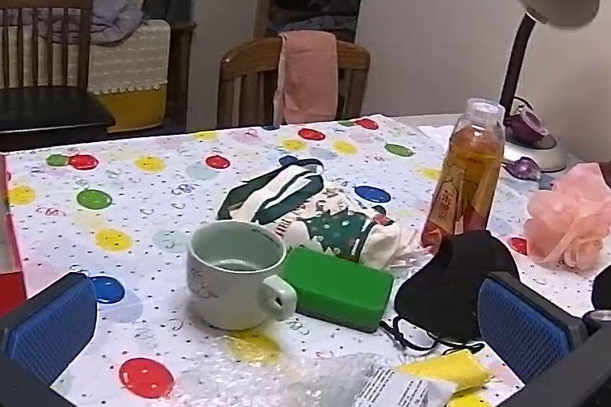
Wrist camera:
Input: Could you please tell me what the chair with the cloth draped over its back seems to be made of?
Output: It appears to be made of wood.
Input: What's the distance to the black face mask at (449,283) from the camera position? I need it in centimeters. A rough figure will do. Say it as you would aloud.
Output: fifty-four centimetres
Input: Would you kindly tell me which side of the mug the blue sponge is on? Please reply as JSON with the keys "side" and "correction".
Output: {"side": "right", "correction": "The sponge beside the mug is green, not blue."}
Input: Hey, which is nearer the camera, the pale green mug at (239,274) or the amber drink bottle at (469,174)?
Output: the pale green mug
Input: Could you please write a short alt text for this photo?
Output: A robot gripper's view of household items scattered on a table with a colourful balloon-patterned cloth.
